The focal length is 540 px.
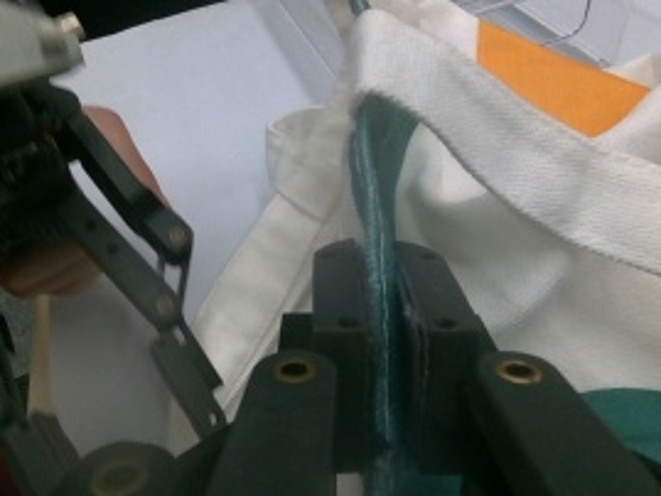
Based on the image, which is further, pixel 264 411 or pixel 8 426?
pixel 8 426

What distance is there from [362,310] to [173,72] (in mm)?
370

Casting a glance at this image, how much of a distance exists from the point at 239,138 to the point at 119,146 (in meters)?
0.150

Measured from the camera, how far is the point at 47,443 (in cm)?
14.5

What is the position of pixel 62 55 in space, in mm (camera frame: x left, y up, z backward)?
(65, 47, -129)

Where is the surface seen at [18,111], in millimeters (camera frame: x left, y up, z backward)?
(90, 39, -152)

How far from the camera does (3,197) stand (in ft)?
0.499

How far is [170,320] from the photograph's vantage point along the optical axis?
159 millimetres

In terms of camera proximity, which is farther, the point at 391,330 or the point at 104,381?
the point at 104,381

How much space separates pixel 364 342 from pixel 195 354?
101 mm

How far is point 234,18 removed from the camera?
44.2 cm

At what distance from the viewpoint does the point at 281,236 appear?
25.7cm

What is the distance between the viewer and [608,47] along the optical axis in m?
0.335

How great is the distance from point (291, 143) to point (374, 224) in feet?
0.703

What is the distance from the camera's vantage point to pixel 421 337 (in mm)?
77

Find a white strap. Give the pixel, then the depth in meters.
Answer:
(593, 190), 0.095 meters

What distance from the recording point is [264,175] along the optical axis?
1.011 feet

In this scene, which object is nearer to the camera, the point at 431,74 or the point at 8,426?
the point at 431,74
